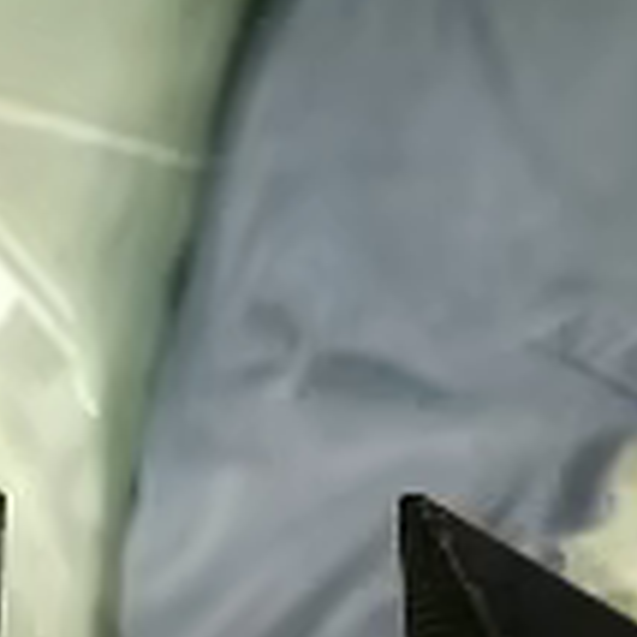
Need to know how much deeper the point at (419,467) is than the point at (330,181). -> 11cm
Of the point at (116,473) and the point at (342,610), which is a longer way from the camera? -> The point at (342,610)
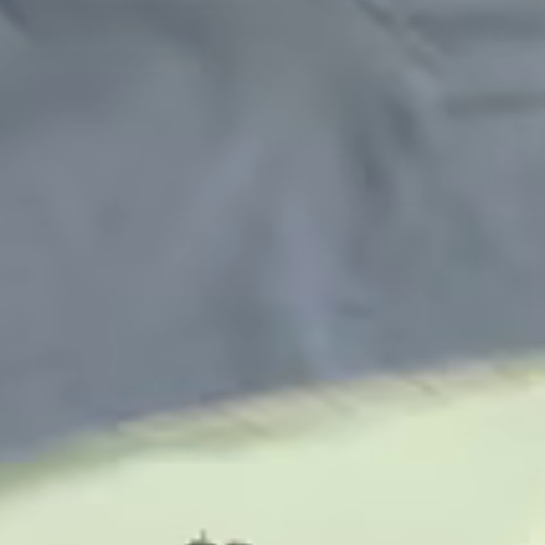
Of the point at (506,331) and the point at (33,362), which is a longer way from the camera? -> The point at (506,331)
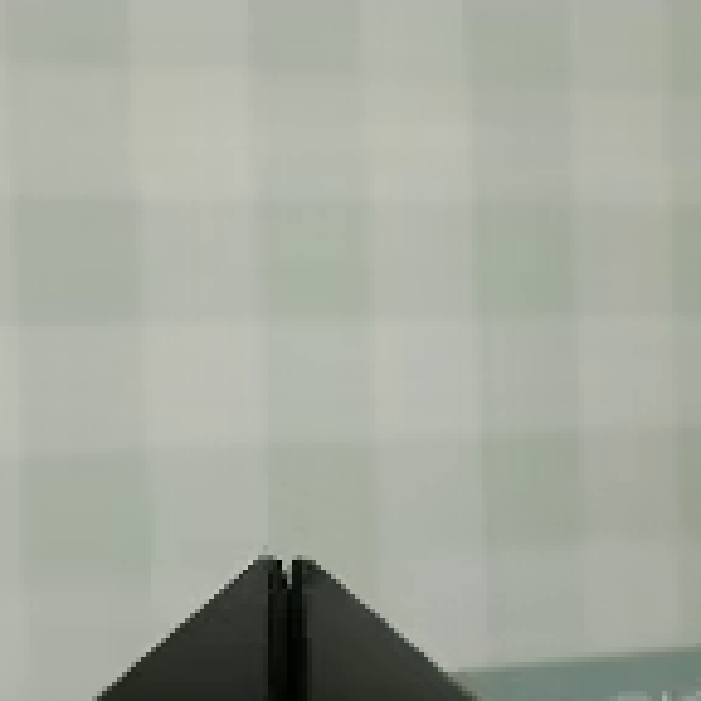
Of the point at (625,65) and the point at (90,679), which is a longer way from the camera? -> The point at (625,65)
